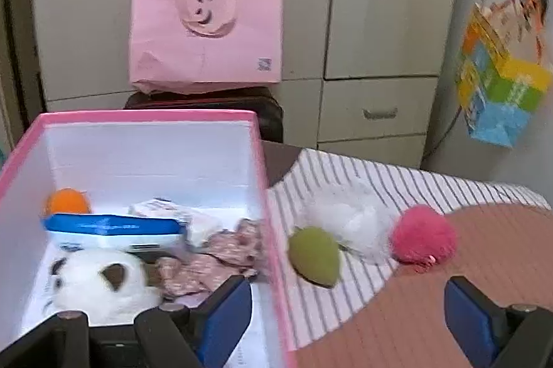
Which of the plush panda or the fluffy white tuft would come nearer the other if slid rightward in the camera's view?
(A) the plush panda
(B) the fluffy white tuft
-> A
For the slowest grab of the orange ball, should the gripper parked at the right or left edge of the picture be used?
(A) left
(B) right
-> B
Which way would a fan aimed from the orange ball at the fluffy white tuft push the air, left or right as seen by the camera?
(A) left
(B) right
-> B
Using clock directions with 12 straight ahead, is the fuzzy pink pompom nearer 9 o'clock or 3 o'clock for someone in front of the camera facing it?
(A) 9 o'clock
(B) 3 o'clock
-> A
